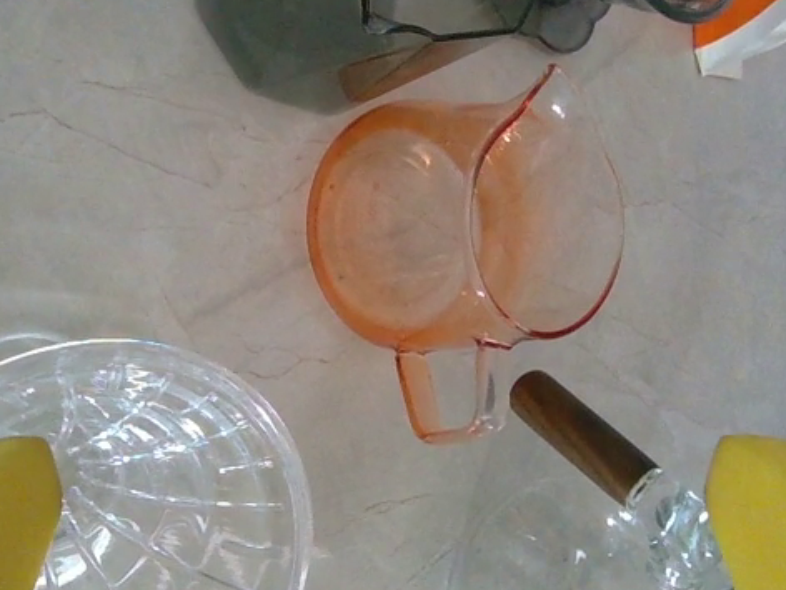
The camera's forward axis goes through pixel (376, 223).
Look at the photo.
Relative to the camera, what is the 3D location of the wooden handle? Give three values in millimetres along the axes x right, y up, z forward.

(81, -80, 250)

